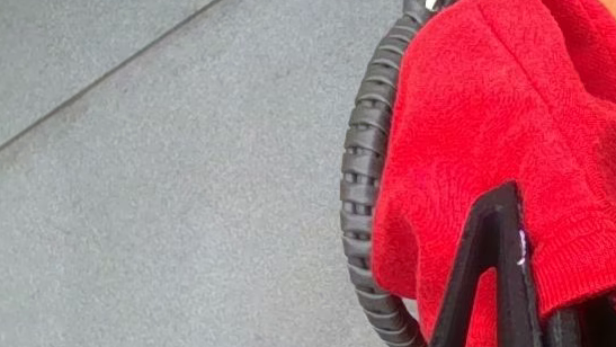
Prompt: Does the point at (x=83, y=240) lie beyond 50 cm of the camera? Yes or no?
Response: yes

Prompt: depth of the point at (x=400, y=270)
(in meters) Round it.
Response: 0.17 m

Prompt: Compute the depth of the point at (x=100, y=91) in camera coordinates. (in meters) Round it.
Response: 0.61 m

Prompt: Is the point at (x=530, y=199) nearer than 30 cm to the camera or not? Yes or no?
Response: yes

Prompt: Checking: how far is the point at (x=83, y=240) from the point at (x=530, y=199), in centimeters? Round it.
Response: 58 cm

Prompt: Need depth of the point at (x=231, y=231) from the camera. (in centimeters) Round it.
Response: 64 cm

